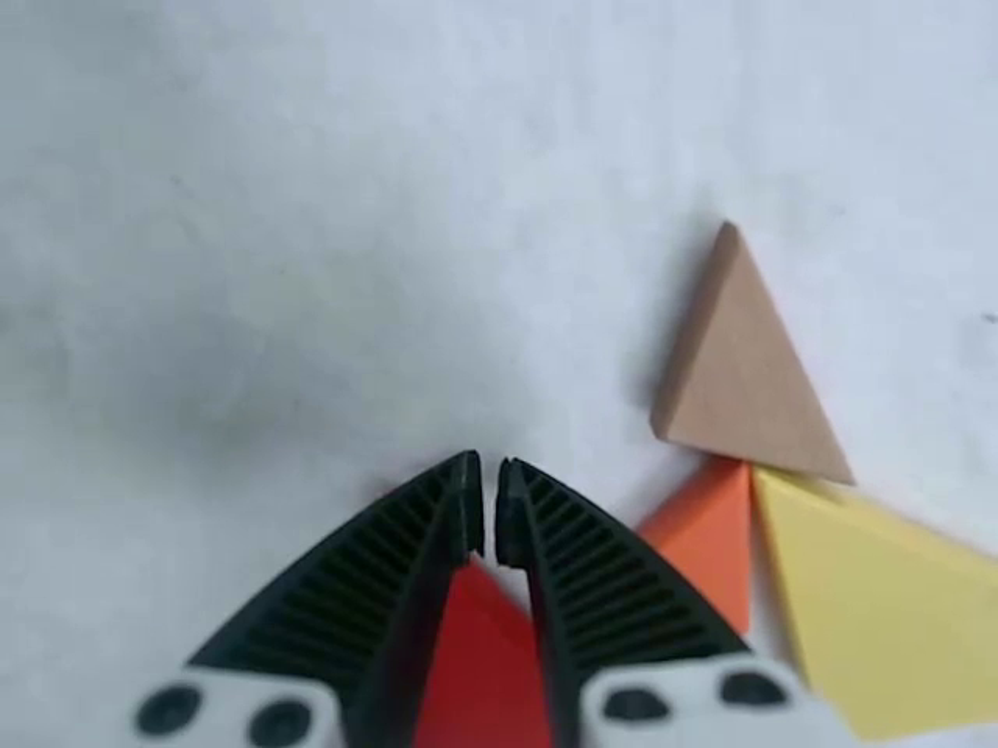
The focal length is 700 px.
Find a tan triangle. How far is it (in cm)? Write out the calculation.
Location: (741, 366)
Opposite edges: (650, 417), (796, 349)
Size in the image = √((796 - 650)² + (417 - 349)²) = 161 px
Real size ≈ 2.5 cm
Depth = focal length · real size / size in the image = 700 · 2.5 / 161 = 10.9 cm
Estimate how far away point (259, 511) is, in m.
0.132
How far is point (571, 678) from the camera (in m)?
0.080
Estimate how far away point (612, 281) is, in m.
0.110
